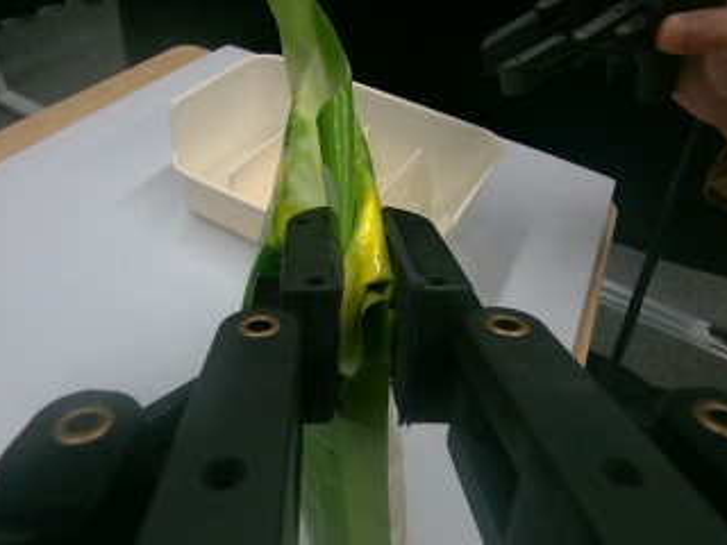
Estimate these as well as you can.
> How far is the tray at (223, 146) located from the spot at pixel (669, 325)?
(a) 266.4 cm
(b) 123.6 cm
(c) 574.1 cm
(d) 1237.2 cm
b
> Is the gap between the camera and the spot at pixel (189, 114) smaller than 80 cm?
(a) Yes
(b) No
a
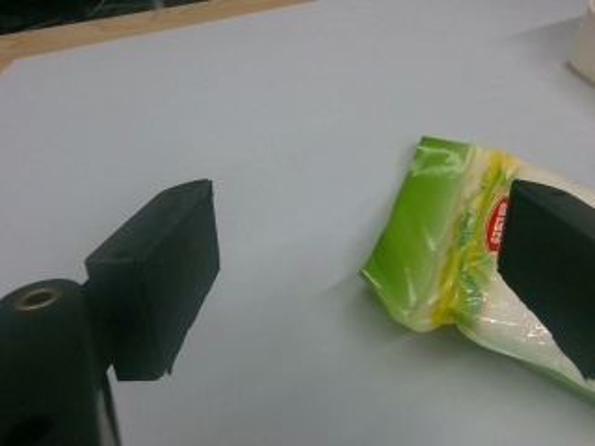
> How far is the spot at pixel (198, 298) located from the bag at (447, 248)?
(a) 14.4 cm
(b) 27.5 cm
a
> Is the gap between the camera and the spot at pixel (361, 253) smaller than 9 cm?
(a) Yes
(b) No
b
